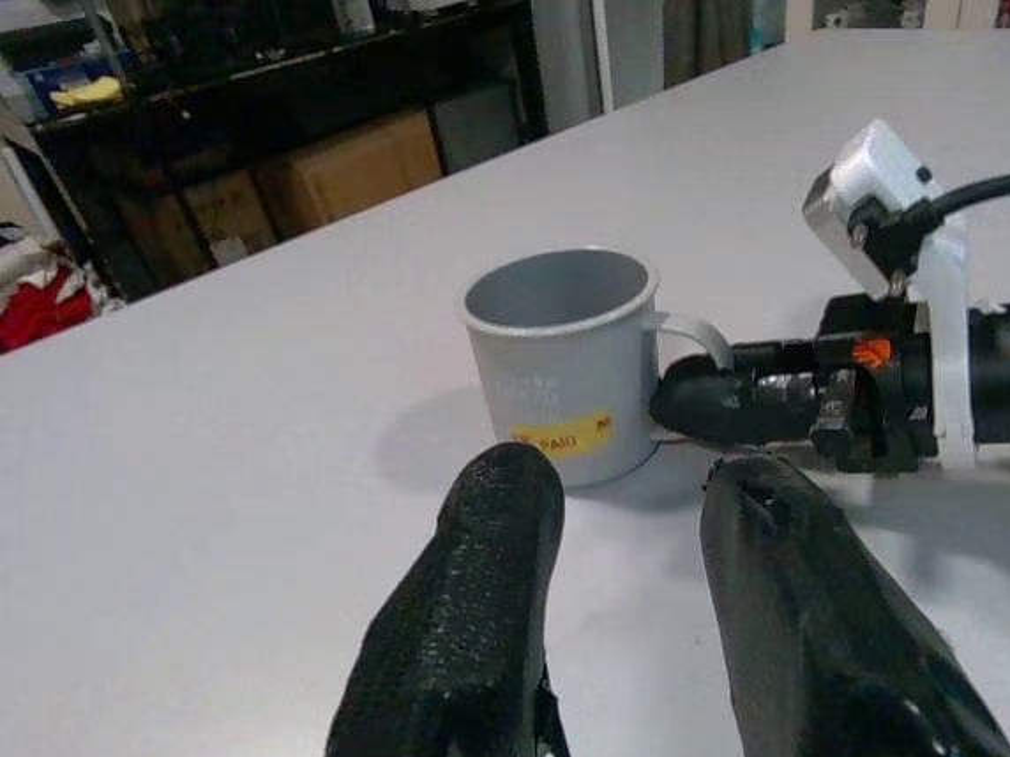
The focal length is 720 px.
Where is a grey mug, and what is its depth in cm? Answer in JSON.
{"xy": [560, 362], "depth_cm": 28.1}
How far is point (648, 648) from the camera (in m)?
0.252
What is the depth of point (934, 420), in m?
0.248
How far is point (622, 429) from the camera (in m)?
0.309
